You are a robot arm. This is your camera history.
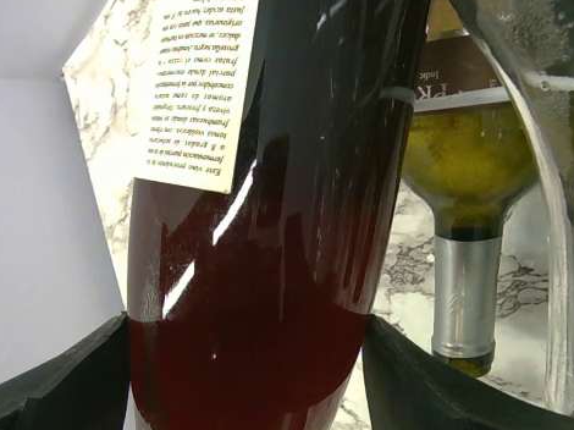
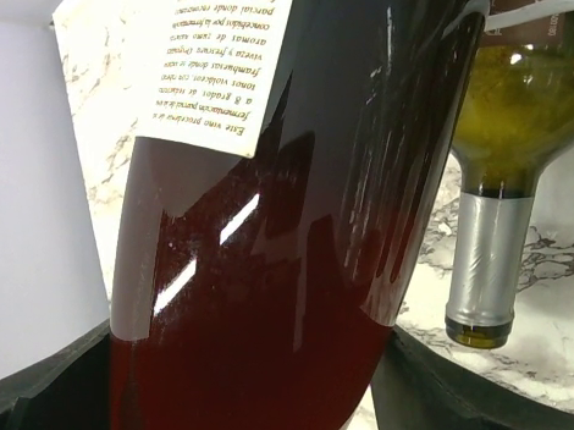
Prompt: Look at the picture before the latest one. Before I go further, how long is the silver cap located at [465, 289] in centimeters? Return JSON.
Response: {"answer_cm": 5.4}

